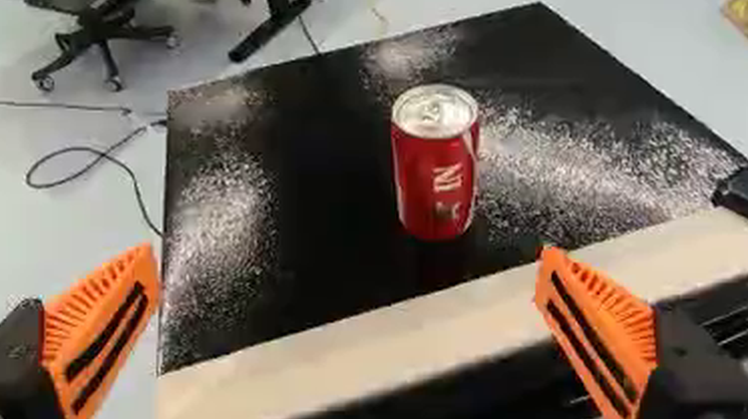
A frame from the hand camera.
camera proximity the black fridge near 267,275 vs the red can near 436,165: The red can.
